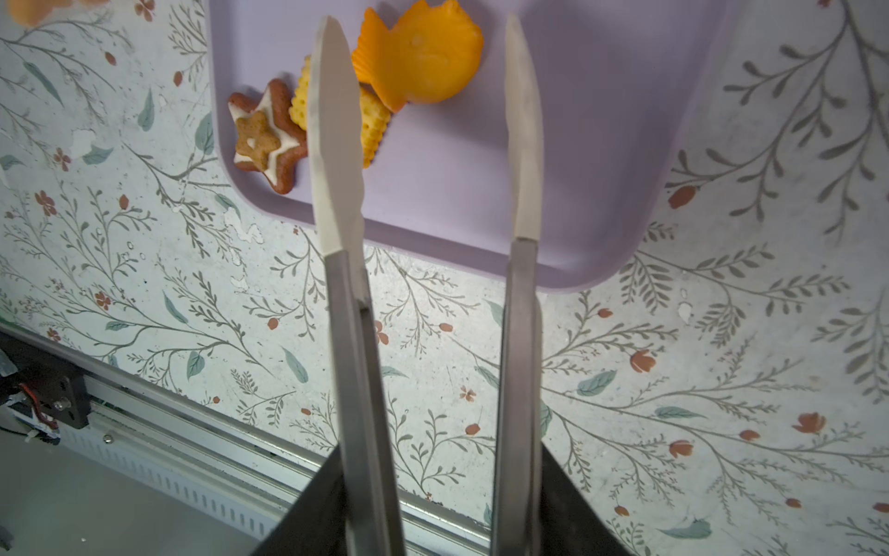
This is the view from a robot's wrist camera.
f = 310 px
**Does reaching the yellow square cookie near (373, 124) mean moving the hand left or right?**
Looks like left.

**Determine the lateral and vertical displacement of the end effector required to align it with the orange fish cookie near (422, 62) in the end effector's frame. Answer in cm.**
The in-plane displacement from the gripper axis to the orange fish cookie near (422, 62) amounts to 0.9 cm to the left and 10.3 cm up.

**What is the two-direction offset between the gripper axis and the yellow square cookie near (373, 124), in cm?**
It's 3.4 cm to the left and 8.1 cm up in the gripper's frame.

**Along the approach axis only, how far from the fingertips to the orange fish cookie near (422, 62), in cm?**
Estimated 8.9 cm.

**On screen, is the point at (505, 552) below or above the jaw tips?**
In the frame, the point at (505, 552) is below the jaw tips.

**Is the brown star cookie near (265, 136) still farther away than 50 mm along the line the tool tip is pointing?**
Yes.

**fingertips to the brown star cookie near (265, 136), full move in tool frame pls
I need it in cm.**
In the gripper's own frame, the offset from the fingertips to the brown star cookie near (265, 136) is 9.2 cm to the left, 7.5 cm up and 10.7 cm forward.

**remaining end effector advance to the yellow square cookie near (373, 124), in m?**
About 0.100 m.

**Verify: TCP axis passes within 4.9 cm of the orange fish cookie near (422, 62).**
No.

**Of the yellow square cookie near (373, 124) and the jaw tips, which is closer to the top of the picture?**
The yellow square cookie near (373, 124) is closer to the top edge than the jaw tips.

